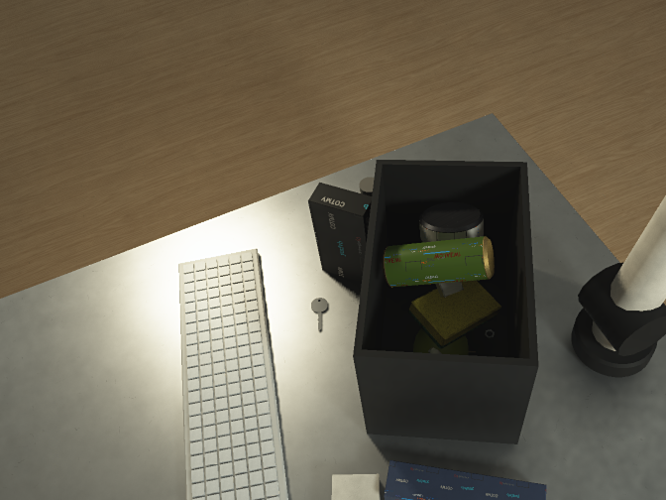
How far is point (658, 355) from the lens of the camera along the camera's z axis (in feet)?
3.168

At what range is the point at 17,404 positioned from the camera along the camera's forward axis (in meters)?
1.032

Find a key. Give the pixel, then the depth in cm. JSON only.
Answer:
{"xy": [319, 309], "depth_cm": 107.0}

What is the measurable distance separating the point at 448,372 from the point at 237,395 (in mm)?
342

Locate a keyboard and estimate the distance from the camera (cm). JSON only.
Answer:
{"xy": [228, 382], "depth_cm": 99.6}

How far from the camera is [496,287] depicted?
3.474 ft

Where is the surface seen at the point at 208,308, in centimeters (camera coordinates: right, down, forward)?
(-19.1, 8.9, 108.0)

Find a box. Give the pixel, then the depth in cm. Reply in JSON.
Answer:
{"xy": [340, 229], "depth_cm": 100.3}

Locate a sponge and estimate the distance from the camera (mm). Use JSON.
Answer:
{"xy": [454, 312], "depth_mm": 922}

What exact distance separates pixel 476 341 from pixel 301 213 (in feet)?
1.230

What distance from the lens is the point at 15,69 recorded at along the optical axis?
2.544 metres

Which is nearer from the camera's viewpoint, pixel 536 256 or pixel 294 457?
pixel 294 457

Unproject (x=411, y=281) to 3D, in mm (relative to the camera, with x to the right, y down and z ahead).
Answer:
(99, 39, 875)

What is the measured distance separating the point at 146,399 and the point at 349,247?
14.42 inches

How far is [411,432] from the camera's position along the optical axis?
0.922 m

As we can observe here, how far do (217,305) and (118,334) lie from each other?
160 millimetres

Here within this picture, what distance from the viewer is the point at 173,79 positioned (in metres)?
2.415

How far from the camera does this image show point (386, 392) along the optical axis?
834mm

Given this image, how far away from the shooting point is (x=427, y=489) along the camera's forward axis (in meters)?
0.855

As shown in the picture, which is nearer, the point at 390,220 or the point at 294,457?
the point at 294,457
